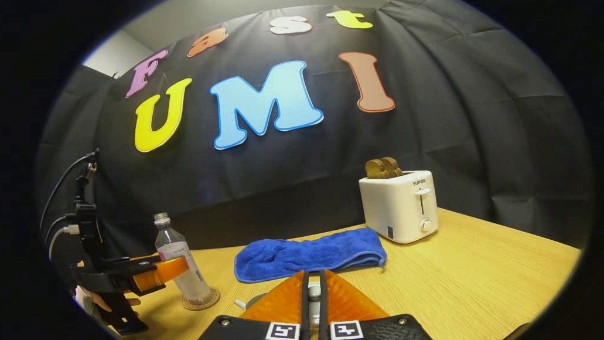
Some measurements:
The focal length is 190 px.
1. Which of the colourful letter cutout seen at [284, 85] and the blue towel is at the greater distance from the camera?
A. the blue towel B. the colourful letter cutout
B
